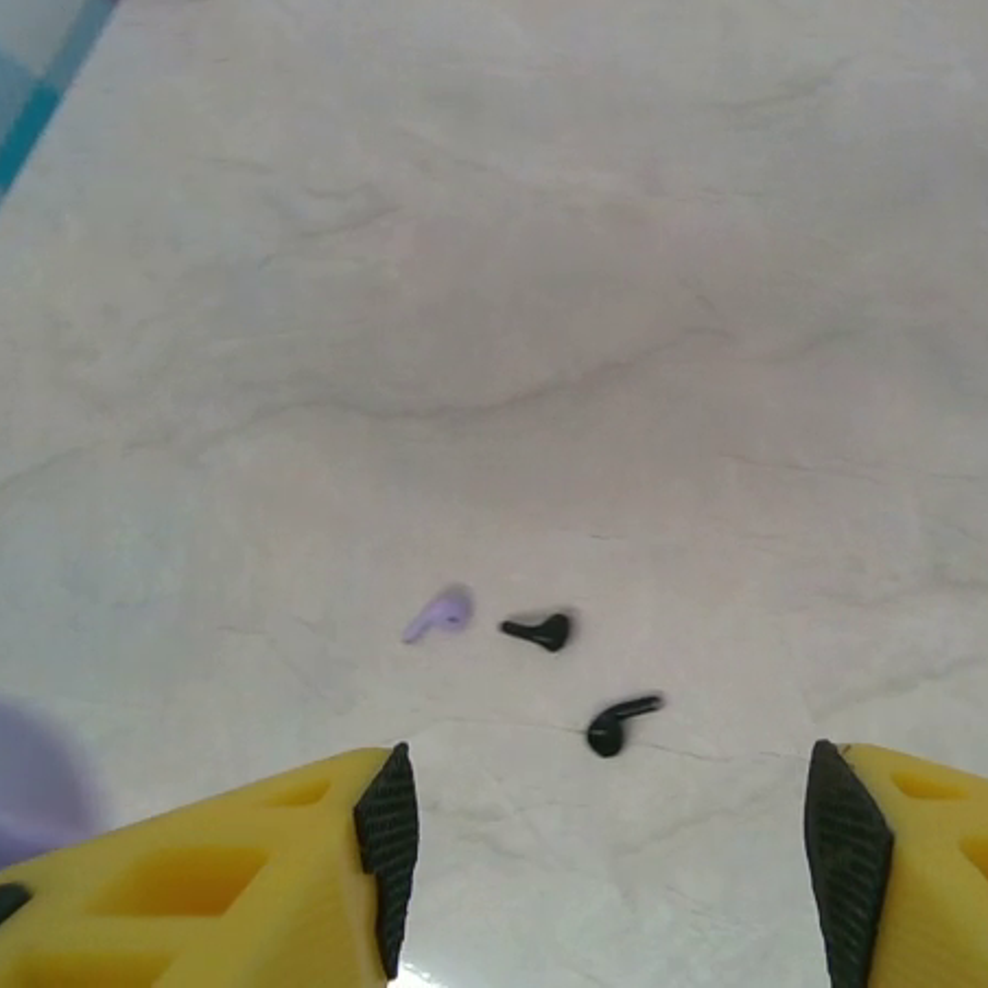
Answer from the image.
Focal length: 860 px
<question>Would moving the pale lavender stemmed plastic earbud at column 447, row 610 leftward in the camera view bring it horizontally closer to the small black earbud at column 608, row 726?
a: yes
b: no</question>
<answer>b</answer>
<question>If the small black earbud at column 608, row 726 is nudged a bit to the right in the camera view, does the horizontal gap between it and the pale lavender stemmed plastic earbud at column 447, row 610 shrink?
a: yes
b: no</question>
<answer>b</answer>
